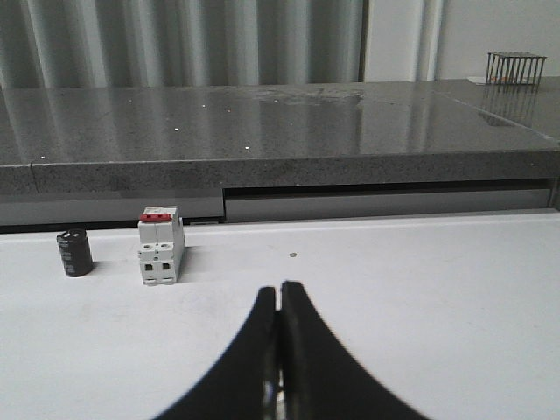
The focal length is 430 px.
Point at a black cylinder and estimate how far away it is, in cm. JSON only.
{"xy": [73, 242], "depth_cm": 46.7}
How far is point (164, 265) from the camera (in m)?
0.455
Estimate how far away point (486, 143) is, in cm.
60.3
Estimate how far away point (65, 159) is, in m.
0.548
